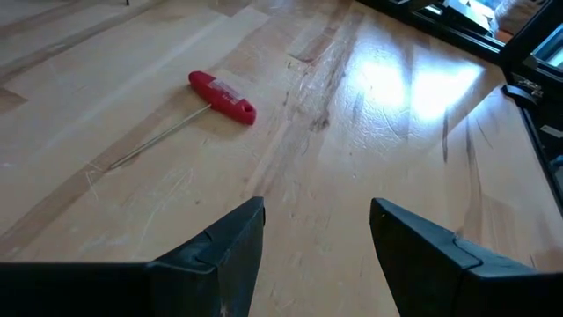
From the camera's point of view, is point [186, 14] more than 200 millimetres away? Yes
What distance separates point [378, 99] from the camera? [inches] 14.1 inches
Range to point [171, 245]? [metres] 0.179 metres
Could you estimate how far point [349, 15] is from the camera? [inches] 20.0 inches
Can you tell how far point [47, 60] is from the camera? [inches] 9.6 inches
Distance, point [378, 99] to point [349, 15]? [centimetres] 23.6 centimetres
